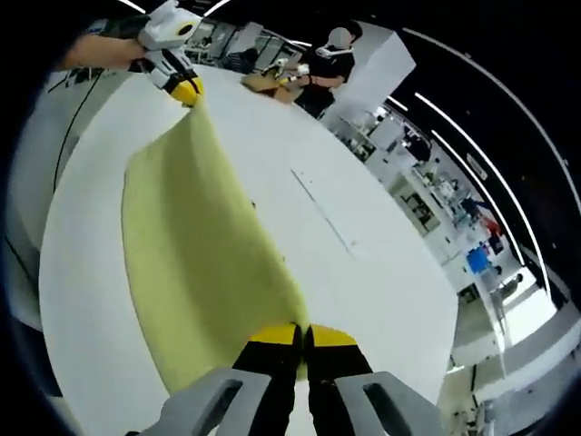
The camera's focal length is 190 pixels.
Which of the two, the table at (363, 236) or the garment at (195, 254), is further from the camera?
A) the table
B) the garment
A
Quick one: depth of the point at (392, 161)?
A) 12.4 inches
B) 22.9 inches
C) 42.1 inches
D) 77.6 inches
D
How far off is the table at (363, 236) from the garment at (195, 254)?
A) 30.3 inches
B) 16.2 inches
B
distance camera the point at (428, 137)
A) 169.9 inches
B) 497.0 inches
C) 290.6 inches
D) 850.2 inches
A
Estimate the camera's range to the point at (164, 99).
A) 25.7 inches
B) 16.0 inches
B
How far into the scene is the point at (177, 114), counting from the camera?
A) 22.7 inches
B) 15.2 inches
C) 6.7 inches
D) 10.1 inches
B
